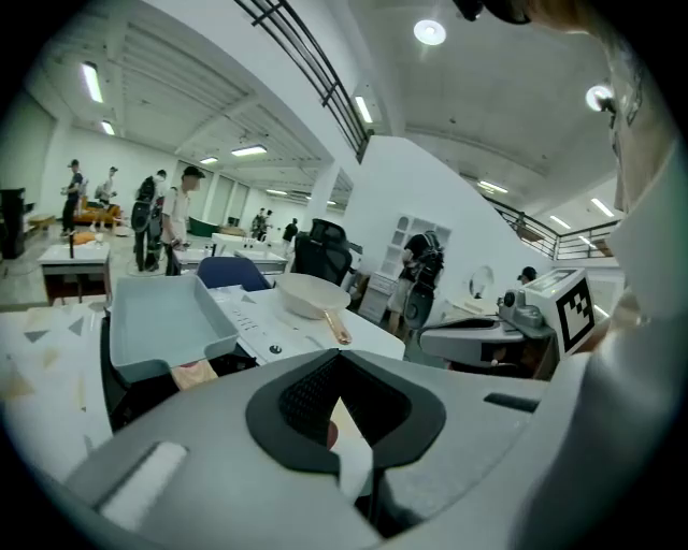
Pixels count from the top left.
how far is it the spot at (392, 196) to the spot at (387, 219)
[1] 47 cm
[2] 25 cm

1

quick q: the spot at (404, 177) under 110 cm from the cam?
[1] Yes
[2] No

2

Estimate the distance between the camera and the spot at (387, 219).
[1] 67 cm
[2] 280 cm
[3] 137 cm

2

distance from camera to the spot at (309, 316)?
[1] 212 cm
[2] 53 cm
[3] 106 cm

2

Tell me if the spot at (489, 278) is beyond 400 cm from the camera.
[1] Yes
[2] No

2

